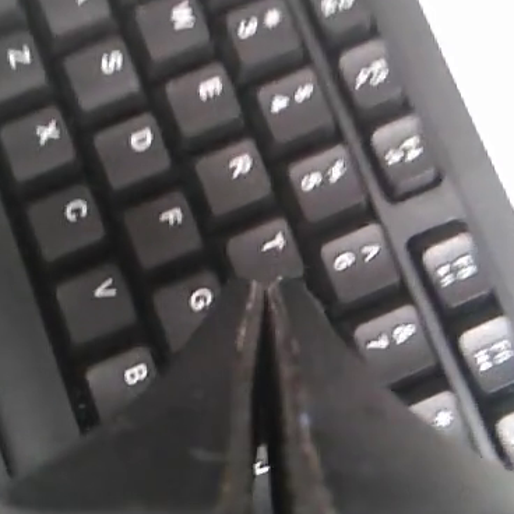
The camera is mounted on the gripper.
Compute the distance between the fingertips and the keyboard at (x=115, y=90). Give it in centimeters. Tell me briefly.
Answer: About 6.9 cm straight-line.
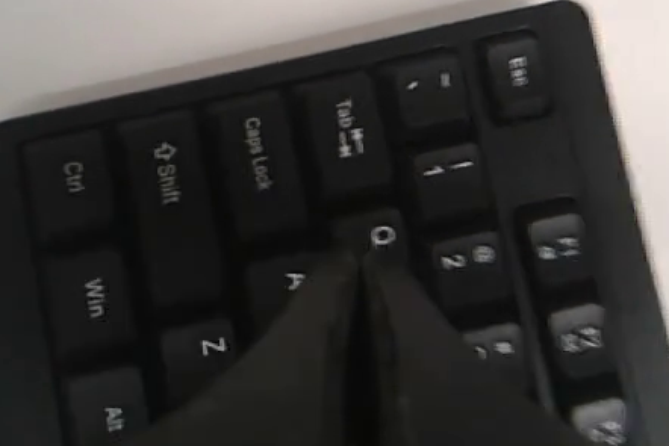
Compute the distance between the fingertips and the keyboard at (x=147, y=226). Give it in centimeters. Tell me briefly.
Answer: About 5.2 cm straight-line.
